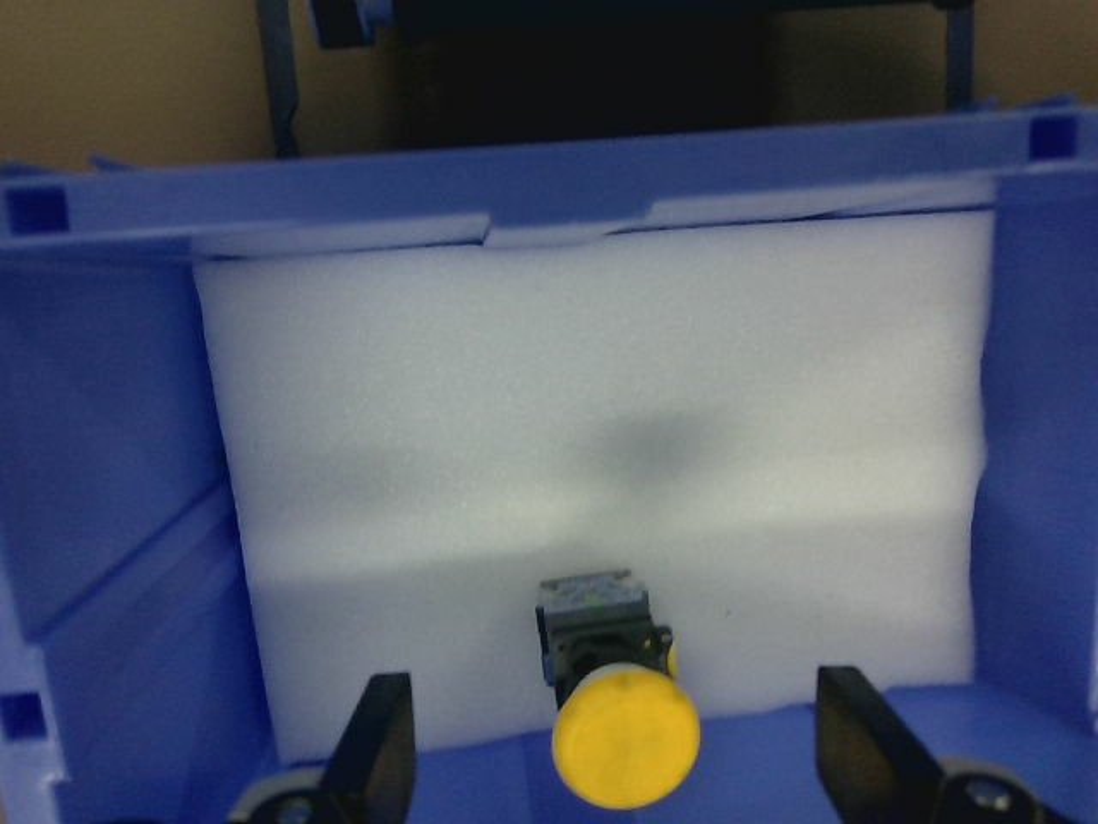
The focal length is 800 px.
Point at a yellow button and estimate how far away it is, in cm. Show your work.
Position in the image: (627, 733)
Edges: (553, 736), (699, 736)
Apparent span = 699 − 553 = 146 px
Real span ≈ 3.8 cm
Distance from the camera = focal length × real span / apparent span = 800 × 3.8 / 146 = 20.8 cm
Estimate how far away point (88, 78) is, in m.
0.263
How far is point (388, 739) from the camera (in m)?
0.130
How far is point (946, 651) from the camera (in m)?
0.294
